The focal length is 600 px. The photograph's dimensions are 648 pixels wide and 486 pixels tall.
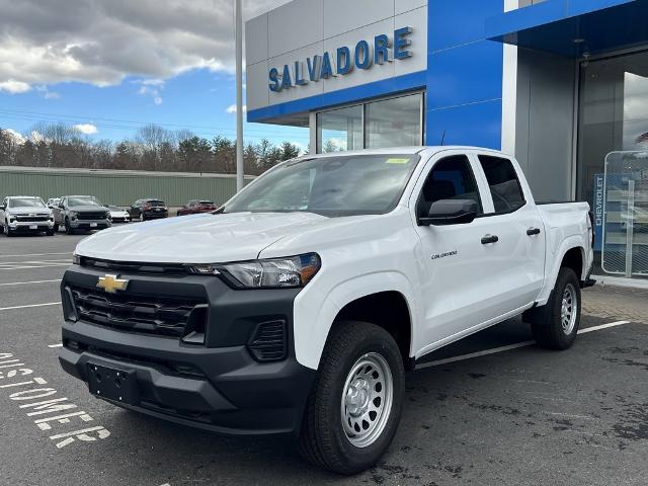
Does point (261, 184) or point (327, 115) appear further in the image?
point (327, 115)

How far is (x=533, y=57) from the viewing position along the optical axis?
36.9 ft

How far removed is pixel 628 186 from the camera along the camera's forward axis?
1083cm

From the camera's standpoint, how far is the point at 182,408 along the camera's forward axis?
118 inches

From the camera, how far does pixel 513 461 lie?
3629 millimetres

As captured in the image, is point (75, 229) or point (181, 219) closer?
point (181, 219)

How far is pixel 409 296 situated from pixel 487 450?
1.09 m

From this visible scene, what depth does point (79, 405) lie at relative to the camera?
462 cm

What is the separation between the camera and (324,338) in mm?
3121

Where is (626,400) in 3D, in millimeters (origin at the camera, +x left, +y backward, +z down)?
(-2377, -4742, 1238)

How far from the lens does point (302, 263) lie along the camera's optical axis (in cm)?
312

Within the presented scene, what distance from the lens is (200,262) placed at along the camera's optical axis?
10.0ft

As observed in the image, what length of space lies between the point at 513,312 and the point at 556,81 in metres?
8.16

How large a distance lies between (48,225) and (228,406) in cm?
2586

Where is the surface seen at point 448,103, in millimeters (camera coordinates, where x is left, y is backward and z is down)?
(-2559, -12438, -2872)

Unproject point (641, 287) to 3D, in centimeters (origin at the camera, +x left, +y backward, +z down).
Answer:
(-549, -1043, 76)

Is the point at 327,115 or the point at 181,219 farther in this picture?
the point at 327,115

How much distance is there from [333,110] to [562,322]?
1182 centimetres

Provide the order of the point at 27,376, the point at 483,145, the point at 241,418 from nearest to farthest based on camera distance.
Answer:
the point at 241,418 → the point at 27,376 → the point at 483,145

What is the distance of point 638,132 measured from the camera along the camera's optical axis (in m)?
11.5

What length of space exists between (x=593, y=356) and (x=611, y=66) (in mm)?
7864

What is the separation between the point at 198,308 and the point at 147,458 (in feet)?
4.25

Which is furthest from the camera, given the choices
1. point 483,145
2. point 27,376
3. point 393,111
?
point 393,111
